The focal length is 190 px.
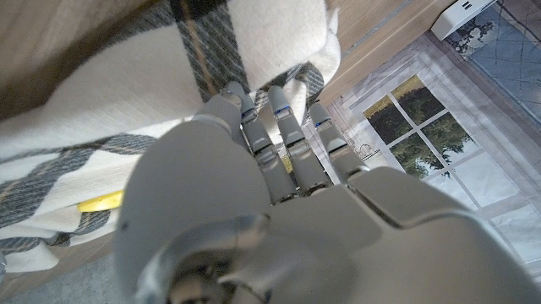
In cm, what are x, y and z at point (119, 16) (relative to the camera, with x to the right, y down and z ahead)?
(-9.8, -8.6, 12.5)

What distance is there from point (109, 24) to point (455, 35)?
0.774 meters

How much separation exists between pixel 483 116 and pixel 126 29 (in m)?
0.745

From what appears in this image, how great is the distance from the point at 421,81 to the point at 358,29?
367 mm

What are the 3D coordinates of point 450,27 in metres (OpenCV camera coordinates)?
(0.461, -0.297, 0.470)

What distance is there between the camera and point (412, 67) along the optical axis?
0.553 metres

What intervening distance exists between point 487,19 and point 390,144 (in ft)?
1.214

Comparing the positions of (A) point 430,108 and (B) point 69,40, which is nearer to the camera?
(B) point 69,40

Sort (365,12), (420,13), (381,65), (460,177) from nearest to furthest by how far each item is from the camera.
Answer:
(365,12) → (420,13) → (460,177) → (381,65)

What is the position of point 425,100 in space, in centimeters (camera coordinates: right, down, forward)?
(45.5, -14.8, 53.8)

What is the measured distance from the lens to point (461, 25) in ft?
1.618

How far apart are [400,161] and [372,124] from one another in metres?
0.129

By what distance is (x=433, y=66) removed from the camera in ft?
1.751

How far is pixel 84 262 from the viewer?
25.95 inches

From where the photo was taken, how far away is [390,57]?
555 mm

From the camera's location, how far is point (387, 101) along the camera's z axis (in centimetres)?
57.6

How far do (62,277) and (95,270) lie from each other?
88 mm

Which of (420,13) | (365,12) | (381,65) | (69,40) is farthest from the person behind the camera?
(381,65)

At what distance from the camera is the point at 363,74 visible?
55.5cm

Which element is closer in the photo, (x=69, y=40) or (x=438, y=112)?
(x=69, y=40)

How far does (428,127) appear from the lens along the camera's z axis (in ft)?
1.745

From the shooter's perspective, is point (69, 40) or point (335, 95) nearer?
point (69, 40)

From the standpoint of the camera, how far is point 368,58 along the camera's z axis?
1.535ft
